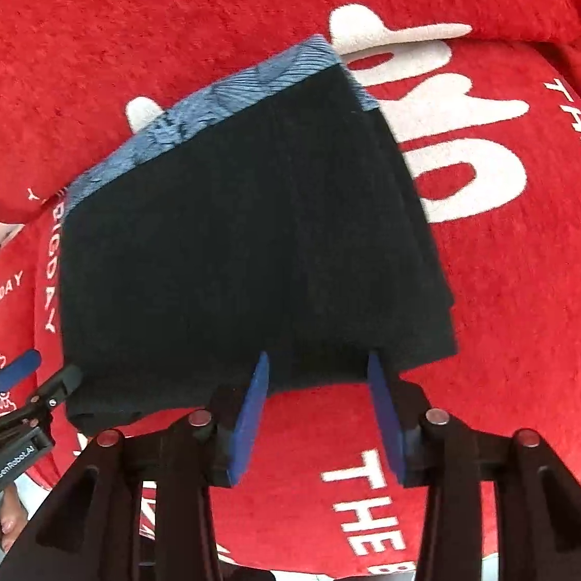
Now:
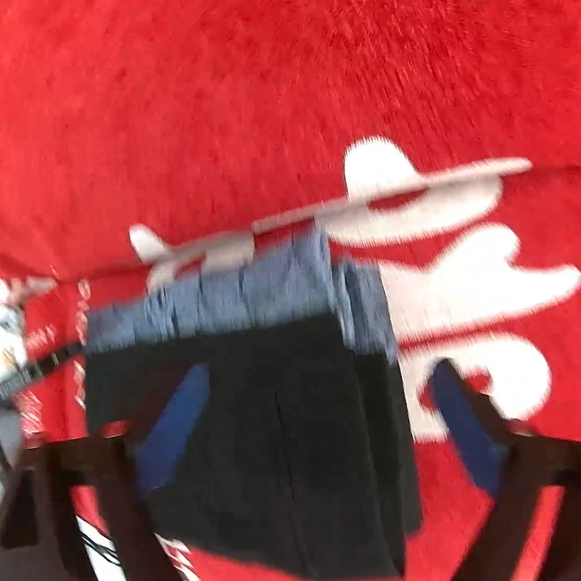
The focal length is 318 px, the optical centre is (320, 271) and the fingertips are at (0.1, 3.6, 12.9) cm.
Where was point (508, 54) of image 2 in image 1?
out of view
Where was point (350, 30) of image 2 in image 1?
out of view
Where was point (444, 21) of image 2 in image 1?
out of view
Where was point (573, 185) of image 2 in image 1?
[509, 56]
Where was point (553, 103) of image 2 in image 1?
out of view
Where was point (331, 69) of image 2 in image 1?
out of view
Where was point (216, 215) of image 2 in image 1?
[217, 70]
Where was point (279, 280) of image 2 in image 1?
[290, 60]
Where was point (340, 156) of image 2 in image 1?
[327, 16]
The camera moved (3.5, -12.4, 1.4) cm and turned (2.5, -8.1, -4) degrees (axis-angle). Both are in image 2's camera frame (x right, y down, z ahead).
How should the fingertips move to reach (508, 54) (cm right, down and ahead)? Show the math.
Same point in image 1: out of view, so can't triangulate
Depth ~ 12.2 cm
Right of the camera ~ 10.4 cm
Down from the camera ~ -12.1 cm
From the fingertips = (right, down, depth) - fingertips = (10.4, -12.1, 12.2) - (0.1, 3.6, 12.9) = (10.3, -15.7, -0.7) cm
Between the fingers? no
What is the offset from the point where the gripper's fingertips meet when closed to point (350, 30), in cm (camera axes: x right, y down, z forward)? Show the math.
Same point in image 1: out of view, so can't triangulate
Depth ~ 12.4 cm
Right of the camera ~ 1.5 cm
Down from the camera ~ -12.1 cm
From the fingertips = (right, down, depth) - fingertips = (1.5, -12.1, 12.4) - (0.1, 3.6, 12.9) = (1.4, -15.7, -0.5) cm
Between the fingers? no
